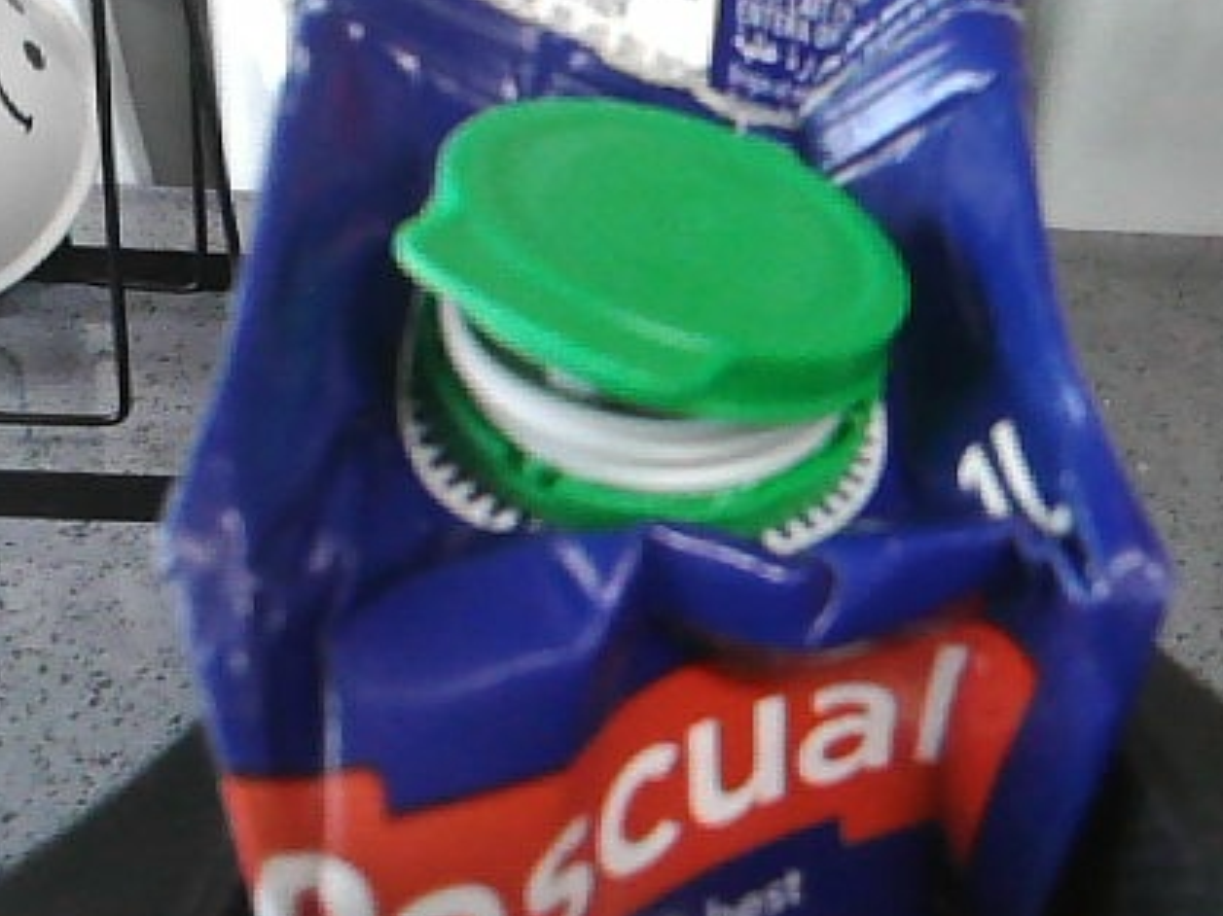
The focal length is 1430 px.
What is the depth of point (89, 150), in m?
0.360
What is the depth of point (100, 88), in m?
0.357
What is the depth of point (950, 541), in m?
0.075
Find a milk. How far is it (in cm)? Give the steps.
Position in the image: (672, 616)
Edge pixels: (185, 469), (1125, 469)
Size in pixels = 1125 - 185 = 940 px
Real size: about 4.6 cm
Depth = focal length * real size / size in pixels = 1430 * 4.6 / 940 = 7.0 cm
